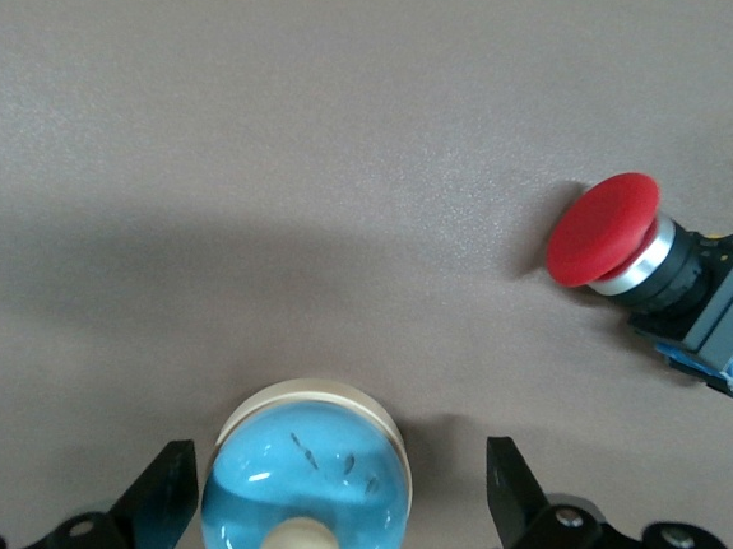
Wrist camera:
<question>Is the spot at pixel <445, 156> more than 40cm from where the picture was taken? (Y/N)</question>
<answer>N</answer>
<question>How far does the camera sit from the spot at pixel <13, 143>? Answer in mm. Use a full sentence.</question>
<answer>The z-distance from the camera to the spot at pixel <13, 143> is 148mm.</answer>
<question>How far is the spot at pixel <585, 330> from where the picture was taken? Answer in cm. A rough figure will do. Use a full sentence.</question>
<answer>The camera is separated from the spot at pixel <585, 330> by 16cm.</answer>
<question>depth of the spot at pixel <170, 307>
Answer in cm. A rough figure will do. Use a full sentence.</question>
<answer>In this image, the depth of the spot at pixel <170, 307> is roughly 15cm.</answer>
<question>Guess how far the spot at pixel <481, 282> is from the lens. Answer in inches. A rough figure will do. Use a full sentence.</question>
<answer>The depth of the spot at pixel <481, 282> is 6in.</answer>
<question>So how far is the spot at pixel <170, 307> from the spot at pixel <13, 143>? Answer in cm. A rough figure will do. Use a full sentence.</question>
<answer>The direct distance between the spot at pixel <170, 307> and the spot at pixel <13, 143> works out to 7cm.</answer>
